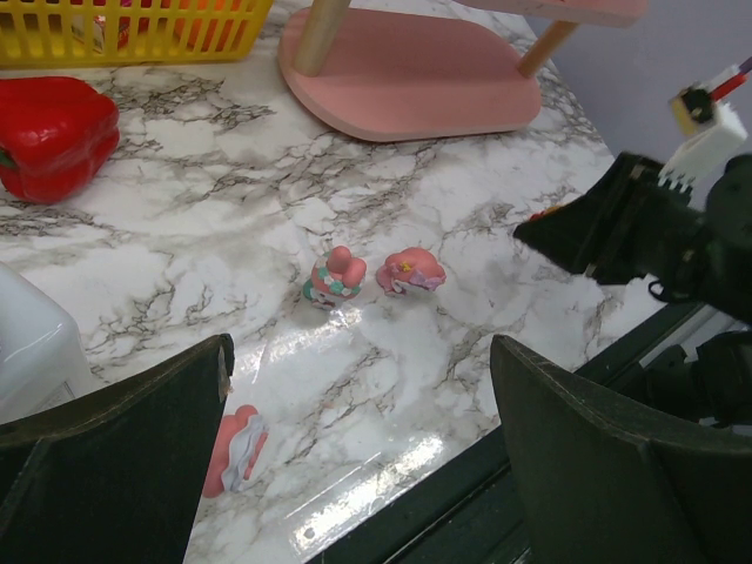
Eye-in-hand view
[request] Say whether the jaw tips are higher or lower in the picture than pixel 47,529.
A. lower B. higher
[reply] B
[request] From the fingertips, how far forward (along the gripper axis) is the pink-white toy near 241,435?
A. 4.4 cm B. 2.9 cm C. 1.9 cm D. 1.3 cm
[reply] B
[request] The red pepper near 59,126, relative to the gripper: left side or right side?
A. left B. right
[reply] A
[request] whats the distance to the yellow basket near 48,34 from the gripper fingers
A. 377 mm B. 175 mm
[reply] A
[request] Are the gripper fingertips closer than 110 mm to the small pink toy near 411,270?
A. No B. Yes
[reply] A
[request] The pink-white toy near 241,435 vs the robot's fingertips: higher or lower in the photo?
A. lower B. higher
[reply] A
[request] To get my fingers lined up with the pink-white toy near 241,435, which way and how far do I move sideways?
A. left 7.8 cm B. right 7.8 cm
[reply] A
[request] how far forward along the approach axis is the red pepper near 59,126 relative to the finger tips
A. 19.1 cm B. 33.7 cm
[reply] A
